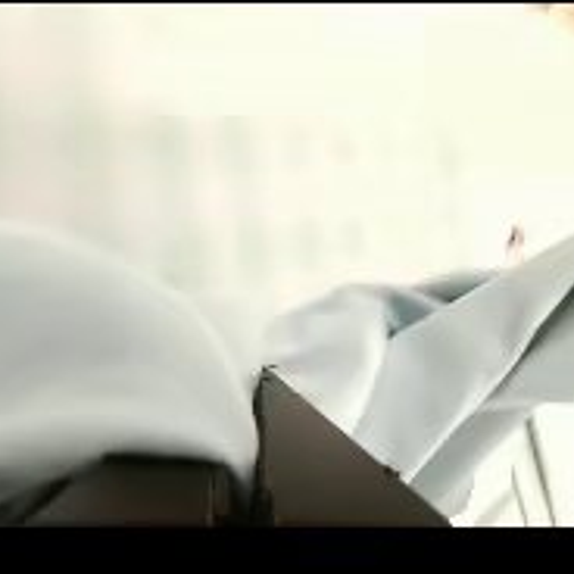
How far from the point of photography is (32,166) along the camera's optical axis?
17.52 inches

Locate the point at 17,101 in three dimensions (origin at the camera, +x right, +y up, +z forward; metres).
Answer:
(-0.162, 0.112, 0.442)

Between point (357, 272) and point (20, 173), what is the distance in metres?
0.325

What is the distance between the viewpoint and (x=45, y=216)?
445mm

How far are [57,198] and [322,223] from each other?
26.1cm

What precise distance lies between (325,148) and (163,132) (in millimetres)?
179

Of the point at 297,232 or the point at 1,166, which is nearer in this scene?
the point at 1,166

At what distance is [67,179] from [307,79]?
0.912 ft

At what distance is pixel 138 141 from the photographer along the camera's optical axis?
0.521 meters

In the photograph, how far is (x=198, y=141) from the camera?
569 mm

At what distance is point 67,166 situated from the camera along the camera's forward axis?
46.4 cm

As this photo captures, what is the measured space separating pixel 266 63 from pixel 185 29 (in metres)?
0.093

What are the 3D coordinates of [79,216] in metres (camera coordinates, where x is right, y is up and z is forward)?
(-0.130, 0.044, 0.464)

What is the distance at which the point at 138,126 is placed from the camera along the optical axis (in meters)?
0.521

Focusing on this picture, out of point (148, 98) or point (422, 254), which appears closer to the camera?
point (148, 98)

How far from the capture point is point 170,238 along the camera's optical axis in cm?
51.9

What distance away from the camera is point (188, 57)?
56.1 centimetres

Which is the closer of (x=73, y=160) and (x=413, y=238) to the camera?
(x=73, y=160)

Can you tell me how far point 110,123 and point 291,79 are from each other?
202mm

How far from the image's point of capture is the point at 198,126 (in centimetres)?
57.0

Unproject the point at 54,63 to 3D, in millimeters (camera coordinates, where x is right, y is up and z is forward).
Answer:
(-146, 141, 464)
